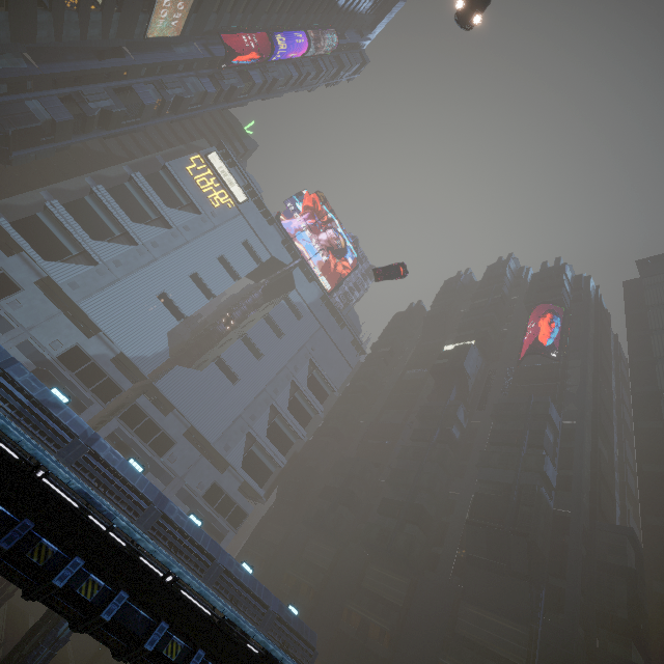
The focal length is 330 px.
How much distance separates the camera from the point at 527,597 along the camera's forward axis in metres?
29.2

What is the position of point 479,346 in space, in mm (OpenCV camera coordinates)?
(26399, 2501, 59281)

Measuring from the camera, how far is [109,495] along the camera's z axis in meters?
19.4

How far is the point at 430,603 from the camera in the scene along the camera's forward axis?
112 feet

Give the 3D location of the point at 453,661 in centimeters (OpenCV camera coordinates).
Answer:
(1042, 2817, 2839)

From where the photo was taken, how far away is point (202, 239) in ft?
178

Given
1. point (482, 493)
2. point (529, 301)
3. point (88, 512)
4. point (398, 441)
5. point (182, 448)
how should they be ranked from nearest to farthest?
point (88, 512) < point (482, 493) < point (182, 448) < point (398, 441) < point (529, 301)

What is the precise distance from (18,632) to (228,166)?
68074mm

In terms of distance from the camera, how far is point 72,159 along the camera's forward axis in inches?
2275

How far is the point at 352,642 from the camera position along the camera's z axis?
1353 inches

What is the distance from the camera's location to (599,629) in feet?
92.8

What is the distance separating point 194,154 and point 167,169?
241 inches

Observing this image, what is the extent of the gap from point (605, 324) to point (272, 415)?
6103 cm

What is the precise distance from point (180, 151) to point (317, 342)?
41825 millimetres

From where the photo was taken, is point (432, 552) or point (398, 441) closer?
point (432, 552)

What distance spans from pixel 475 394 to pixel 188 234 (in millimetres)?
53019

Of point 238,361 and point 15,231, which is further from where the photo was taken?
point 238,361

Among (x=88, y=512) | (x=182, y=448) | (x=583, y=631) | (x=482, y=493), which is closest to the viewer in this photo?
(x=88, y=512)

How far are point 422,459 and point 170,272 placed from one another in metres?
45.2

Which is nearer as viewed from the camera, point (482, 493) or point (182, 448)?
point (482, 493)

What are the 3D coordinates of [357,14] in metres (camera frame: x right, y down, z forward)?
(5.92, -74.11, 77.38)

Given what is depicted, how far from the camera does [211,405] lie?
49719 mm

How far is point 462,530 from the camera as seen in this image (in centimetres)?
3844
